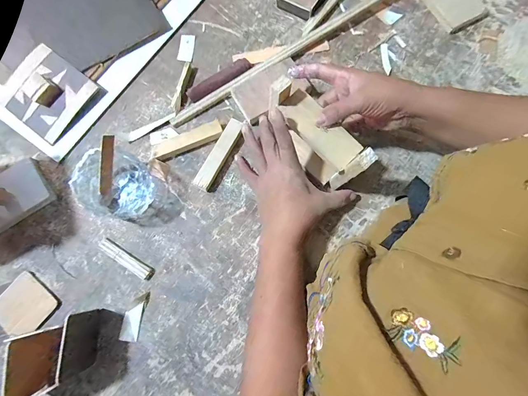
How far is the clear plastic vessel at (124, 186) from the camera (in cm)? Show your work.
Edges: (68, 183), (155, 183)
Actual span ~ 11.6 cm
Span in pixels = 155 - 68 = 87 px
Focal length ~ 290 px
Distance = focal length * actual span / span in pixels = 290 * 11.6 / 87 = 38.7 cm
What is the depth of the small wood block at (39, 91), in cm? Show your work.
Edges: (28, 78), (54, 102)
Actual span ~ 5.2 cm
Span in pixels = sqrt((54 - 28)**2 + (102 - 78)**2) = 35 px
Distance = focal length * actual span / span in pixels = 290 * 5.2 / 35 = 43.1 cm
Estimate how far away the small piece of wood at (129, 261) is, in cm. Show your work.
Edges: (100, 242), (152, 276)
Actual span ~ 8.4 cm
Span in pixels = sqrt((152 - 100)**2 + (276 - 242)**2) = 62 px
Distance = focal length * actual span / span in pixels = 290 * 8.4 / 62 = 39.3 cm
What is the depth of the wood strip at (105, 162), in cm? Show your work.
Edges: (108, 134), (105, 196)
Actual span ~ 8.0 cm
Span in pixels = sqrt((108 - 105)**2 + (196 - 134)**2) = 62 px
Distance = focal length * actual span / span in pixels = 290 * 8.0 / 62 = 37.4 cm
